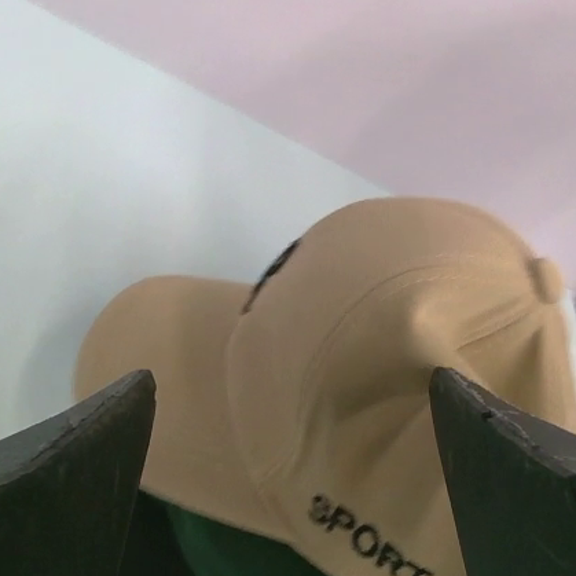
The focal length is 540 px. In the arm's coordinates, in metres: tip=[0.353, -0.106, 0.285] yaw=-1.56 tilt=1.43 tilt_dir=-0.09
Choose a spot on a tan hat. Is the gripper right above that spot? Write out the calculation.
Tan hat: at (403, 341)
Spot straight below the gripper: (54, 519)
Offset right in the picture ~ 0.026 m
Offset up in the picture ~ 0.012 m
Picture right, in the arm's axes = (cos(yaw), sin(yaw)) = (cos(-1.56), sin(-1.56)) = (0.011, -1.000)
Picture up, in the arm's axes = (-sin(yaw), cos(yaw)) = (1.000, 0.011)
Move = offset right * picture right + offset up * picture up = 0.026 * (0.011, -1.000) + 0.012 * (1.000, 0.011) = (0.012, -0.026) m
New position = tip + move = (0.353, -0.106) + (0.012, -0.026) = (0.365, -0.132) m
Length of the move = sqrt(0.012**2 + (-0.026)**2) = 0.029 m
Lined up (within 0.02 m)? 0.029 >= 0.02, so no
